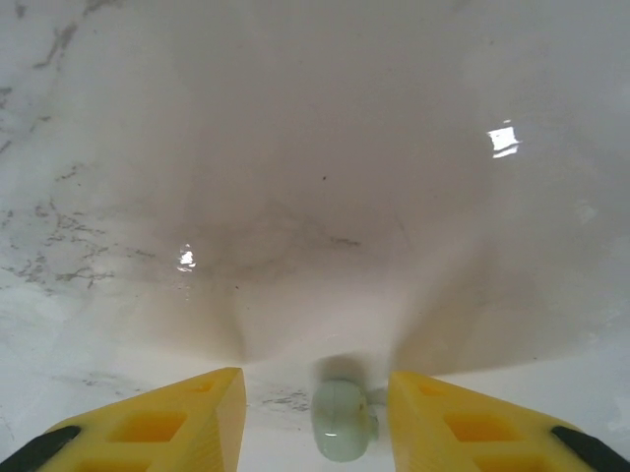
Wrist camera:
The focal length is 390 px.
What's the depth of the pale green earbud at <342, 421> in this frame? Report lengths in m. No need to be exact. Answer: The depth is 0.09 m.
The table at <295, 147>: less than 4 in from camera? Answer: yes
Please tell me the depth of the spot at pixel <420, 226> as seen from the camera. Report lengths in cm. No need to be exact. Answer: It's 7 cm away.
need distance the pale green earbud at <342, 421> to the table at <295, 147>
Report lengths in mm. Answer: roughly 68 mm
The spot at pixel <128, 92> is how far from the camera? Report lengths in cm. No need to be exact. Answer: I'd say 6 cm.
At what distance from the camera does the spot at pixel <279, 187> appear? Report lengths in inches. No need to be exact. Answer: 3 in or so.
